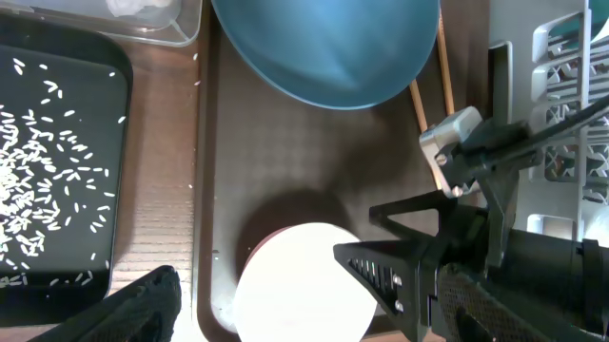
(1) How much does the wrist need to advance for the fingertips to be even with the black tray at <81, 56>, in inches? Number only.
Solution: 6.5
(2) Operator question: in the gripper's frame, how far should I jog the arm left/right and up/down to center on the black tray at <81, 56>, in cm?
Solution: left 16.3, up 5.0
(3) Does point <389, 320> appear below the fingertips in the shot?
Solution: yes
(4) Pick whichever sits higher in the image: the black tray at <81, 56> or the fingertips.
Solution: the black tray at <81, 56>
